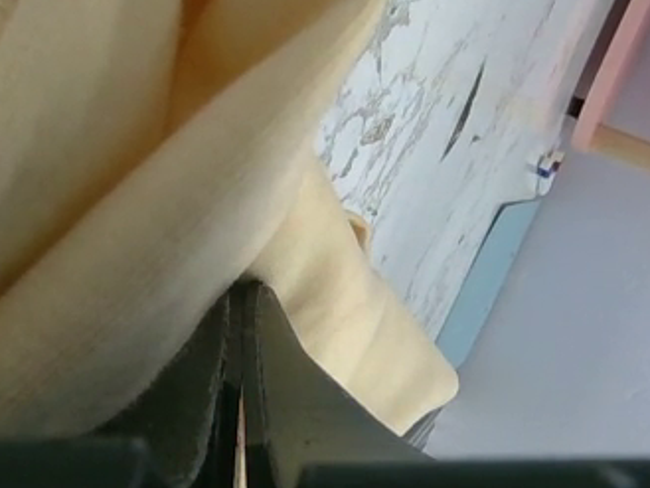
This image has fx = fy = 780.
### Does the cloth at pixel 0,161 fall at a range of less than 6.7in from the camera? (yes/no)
Yes.

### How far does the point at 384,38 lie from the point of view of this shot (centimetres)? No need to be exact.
24cm.

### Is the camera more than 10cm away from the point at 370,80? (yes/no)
Yes.

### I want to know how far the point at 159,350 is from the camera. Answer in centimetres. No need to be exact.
9cm.

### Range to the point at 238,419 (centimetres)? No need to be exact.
9cm.

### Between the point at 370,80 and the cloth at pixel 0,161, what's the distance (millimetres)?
181mm.

